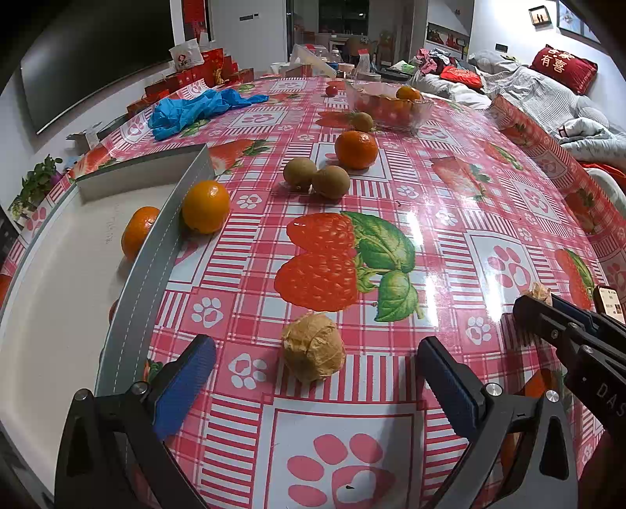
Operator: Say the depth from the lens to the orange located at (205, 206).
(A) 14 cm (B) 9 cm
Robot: (A)
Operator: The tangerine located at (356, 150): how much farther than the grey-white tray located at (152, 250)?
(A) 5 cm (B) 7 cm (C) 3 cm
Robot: (B)
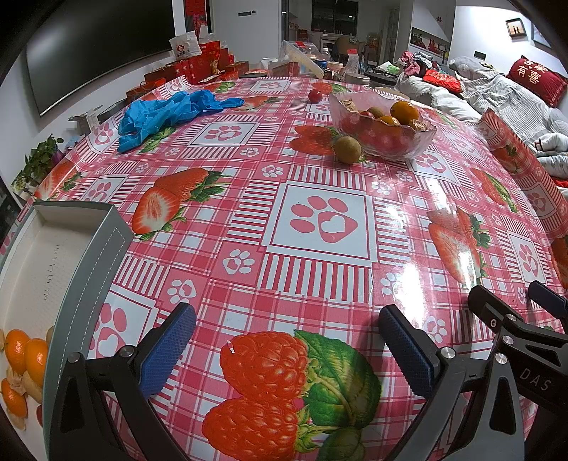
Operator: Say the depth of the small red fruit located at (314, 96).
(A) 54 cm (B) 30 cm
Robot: (B)
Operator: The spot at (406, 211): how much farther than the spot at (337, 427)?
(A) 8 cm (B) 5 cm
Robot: (A)
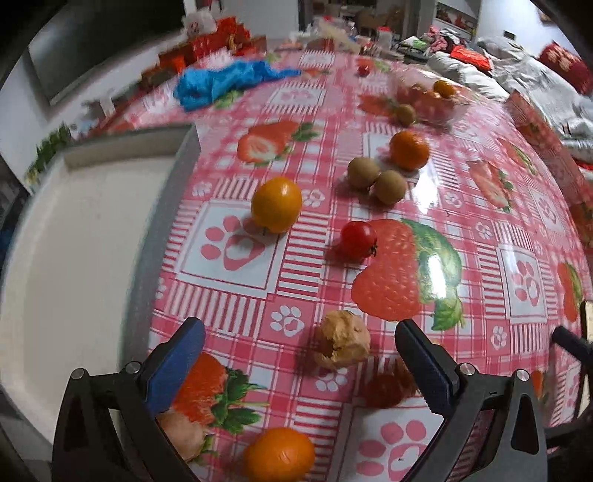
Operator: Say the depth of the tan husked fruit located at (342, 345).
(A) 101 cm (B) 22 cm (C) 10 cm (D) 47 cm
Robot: (C)
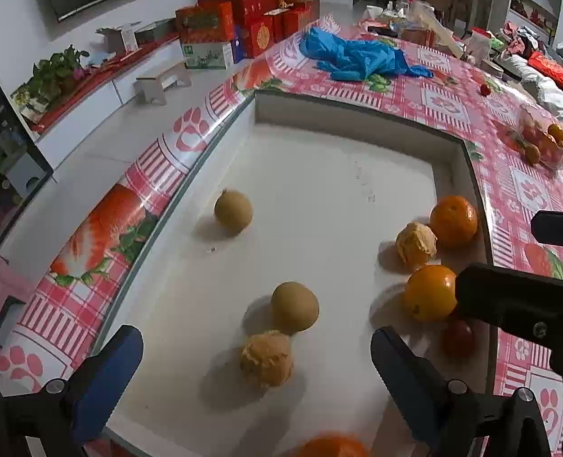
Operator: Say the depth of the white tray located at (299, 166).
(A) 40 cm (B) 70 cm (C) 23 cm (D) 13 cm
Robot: (C)
